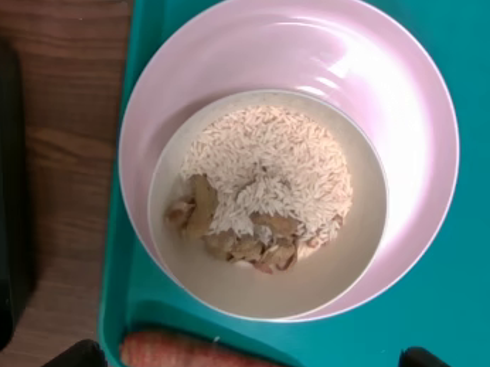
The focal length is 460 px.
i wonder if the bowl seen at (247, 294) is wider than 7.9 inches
No
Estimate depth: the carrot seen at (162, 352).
11.0 inches
